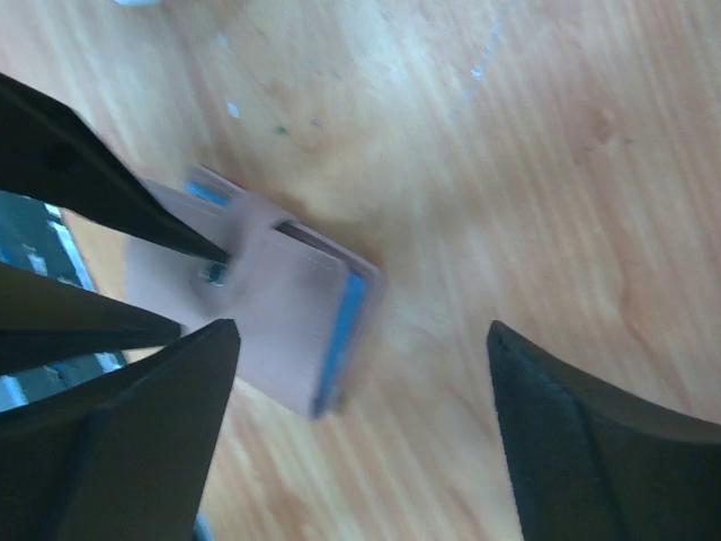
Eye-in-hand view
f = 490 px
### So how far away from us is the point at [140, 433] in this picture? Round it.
The point at [140, 433] sits about 4 inches away.

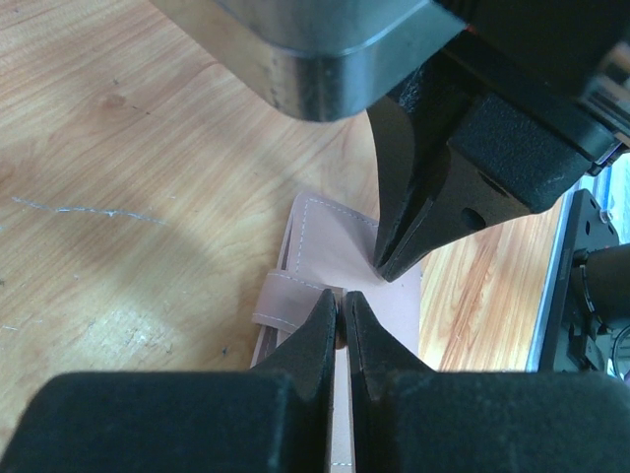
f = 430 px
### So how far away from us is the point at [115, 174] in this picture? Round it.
The point at [115, 174] sits about 6 inches away.

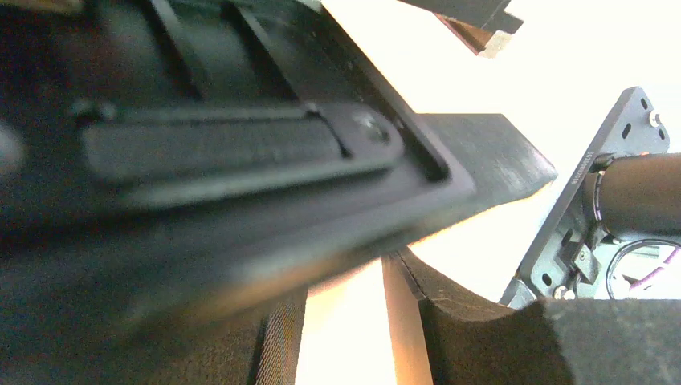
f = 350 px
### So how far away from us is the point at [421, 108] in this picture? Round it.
The point at [421, 108] sits about 8 inches away.

